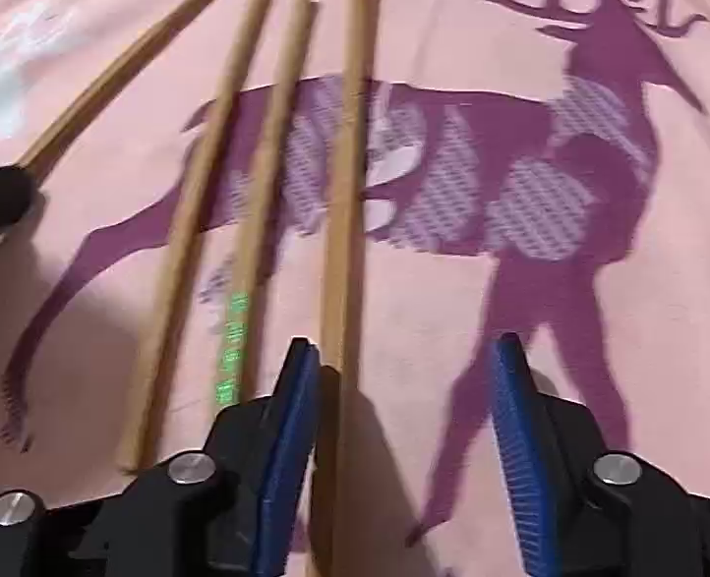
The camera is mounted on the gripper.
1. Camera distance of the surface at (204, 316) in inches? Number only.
5.8
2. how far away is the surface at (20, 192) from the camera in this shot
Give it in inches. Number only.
6.6
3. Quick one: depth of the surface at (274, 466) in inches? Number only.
3.5
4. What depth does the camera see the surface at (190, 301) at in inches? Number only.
5.9
